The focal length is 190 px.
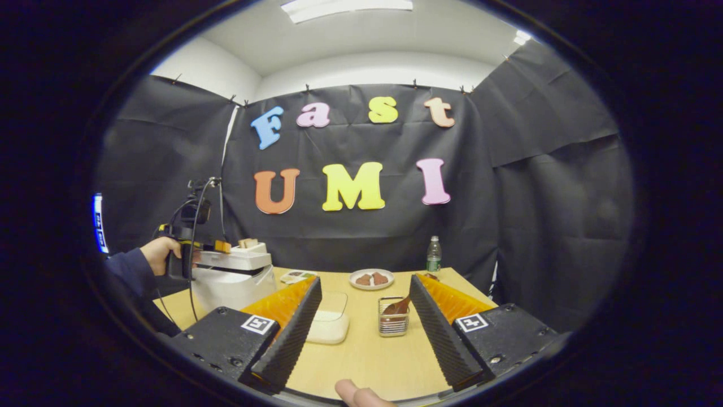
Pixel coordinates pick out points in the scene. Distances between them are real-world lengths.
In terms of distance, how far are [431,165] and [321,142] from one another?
0.705m

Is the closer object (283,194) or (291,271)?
(291,271)

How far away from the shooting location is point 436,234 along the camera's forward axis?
0.982 m

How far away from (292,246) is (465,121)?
1.476 m

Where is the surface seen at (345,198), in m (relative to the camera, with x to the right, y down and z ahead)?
(-0.099, -0.054, 1.044)

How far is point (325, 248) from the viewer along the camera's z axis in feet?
3.310

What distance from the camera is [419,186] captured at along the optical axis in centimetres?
100.7

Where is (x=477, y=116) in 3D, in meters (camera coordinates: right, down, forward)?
(0.836, -0.746, 0.962)

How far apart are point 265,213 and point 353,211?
21.97 inches

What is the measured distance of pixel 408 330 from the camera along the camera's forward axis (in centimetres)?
37.5

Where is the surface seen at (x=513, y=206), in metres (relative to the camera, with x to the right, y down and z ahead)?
(0.863, -0.005, 0.772)

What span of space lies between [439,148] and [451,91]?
66.6 cm

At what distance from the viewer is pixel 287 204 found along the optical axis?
40.53 inches

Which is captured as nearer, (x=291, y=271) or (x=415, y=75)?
(x=291, y=271)

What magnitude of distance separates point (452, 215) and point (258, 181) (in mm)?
1233

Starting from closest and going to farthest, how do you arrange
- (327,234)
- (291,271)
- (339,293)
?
(339,293) → (291,271) → (327,234)

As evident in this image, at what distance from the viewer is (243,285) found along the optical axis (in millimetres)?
325

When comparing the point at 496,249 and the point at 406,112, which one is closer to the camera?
the point at 496,249

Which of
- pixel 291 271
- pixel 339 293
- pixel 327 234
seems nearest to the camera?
pixel 339 293

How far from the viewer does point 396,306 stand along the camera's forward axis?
1.312 feet

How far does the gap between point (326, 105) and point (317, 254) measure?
113.1cm

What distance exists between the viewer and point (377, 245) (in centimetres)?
100.2

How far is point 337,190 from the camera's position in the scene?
3.439ft
